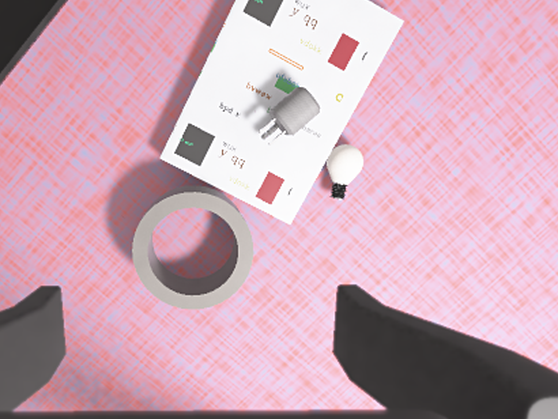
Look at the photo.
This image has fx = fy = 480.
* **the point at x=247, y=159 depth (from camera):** 411mm
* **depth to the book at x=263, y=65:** 401mm
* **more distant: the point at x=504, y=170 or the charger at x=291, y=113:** the point at x=504, y=170
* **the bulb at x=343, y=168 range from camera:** 421mm
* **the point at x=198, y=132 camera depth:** 399mm
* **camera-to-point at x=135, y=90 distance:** 407mm
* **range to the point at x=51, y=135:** 399mm
